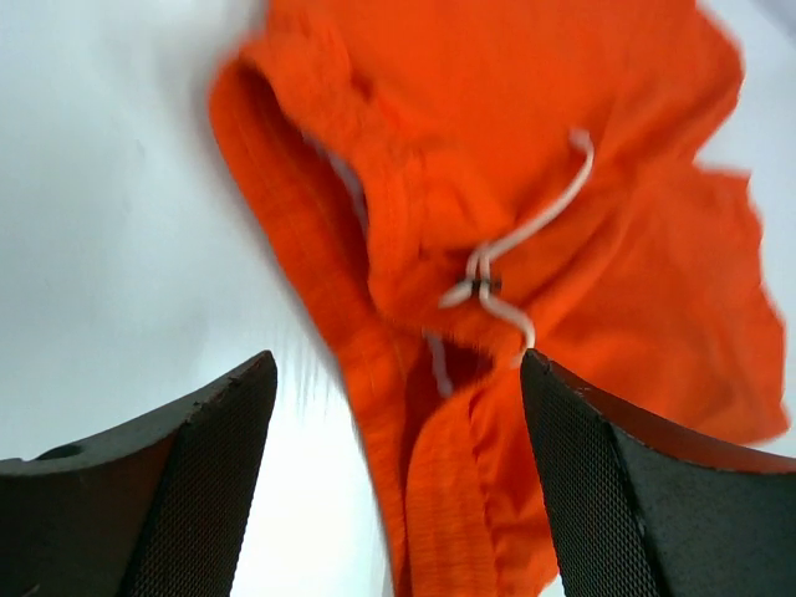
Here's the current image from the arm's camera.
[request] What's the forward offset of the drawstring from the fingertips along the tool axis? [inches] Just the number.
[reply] 3.4
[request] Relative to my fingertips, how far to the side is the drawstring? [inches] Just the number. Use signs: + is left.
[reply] -1.7
